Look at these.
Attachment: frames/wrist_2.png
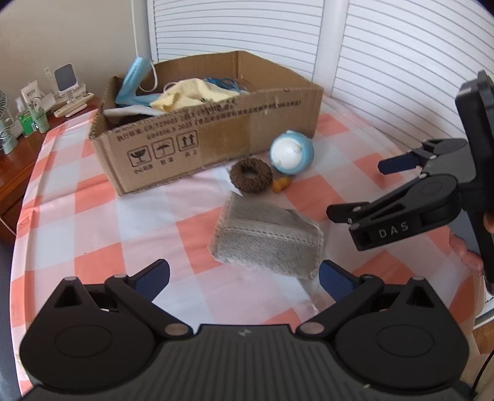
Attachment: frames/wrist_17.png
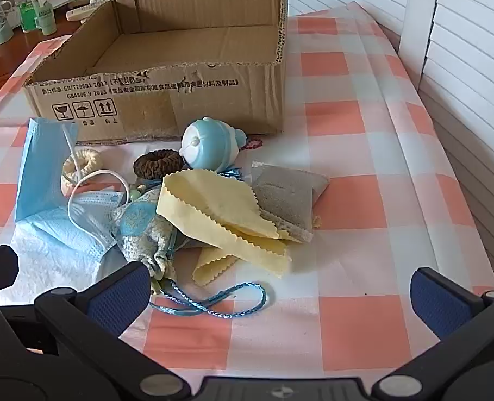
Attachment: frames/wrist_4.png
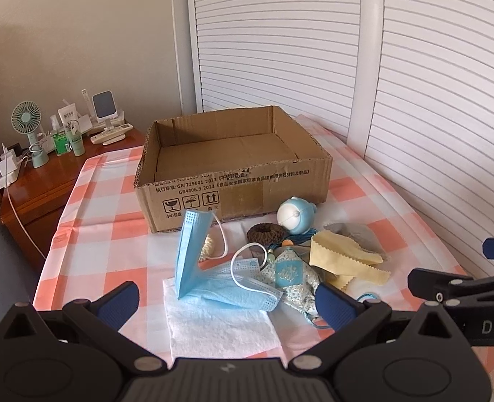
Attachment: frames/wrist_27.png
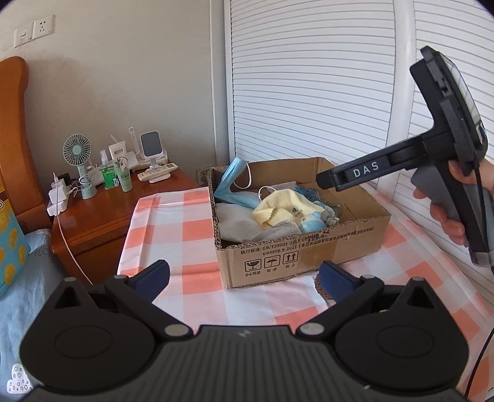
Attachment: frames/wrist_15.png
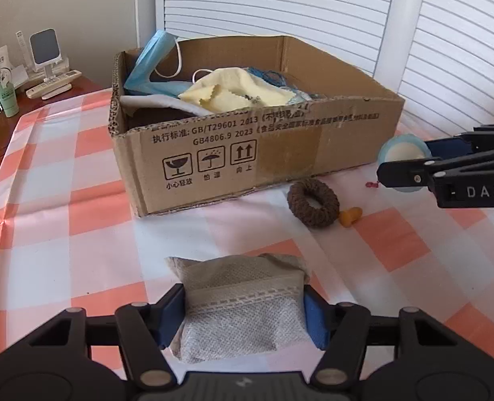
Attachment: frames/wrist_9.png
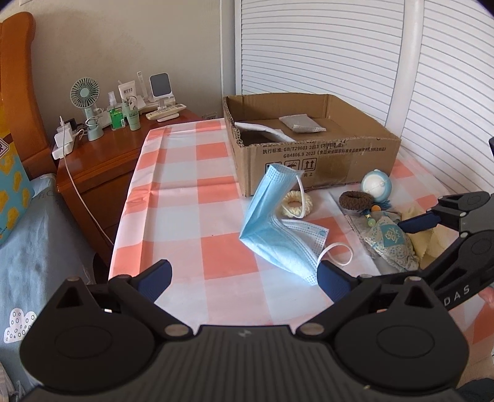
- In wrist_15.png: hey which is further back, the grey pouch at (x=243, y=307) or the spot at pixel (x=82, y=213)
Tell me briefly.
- The spot at pixel (x=82, y=213) lies farther out.
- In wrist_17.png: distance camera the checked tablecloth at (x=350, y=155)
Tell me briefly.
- Somewhere near 34.3 cm.
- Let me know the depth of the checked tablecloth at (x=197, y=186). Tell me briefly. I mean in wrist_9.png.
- Depth: 32.0 cm.
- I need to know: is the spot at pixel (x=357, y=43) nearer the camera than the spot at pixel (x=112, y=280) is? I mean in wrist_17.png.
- no
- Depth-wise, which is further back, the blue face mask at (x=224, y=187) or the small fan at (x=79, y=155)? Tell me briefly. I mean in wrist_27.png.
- It would be the small fan.
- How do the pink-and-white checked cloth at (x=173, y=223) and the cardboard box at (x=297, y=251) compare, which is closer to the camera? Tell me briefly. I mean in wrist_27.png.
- Should be the cardboard box.
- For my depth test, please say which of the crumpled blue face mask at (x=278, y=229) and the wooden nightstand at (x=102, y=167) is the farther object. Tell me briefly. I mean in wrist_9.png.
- That's the wooden nightstand.
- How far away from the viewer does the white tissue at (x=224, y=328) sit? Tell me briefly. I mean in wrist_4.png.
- Looks like 22.8 cm.
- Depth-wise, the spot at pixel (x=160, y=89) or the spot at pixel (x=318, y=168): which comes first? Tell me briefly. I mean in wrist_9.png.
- The spot at pixel (x=318, y=168) is closer to the camera.
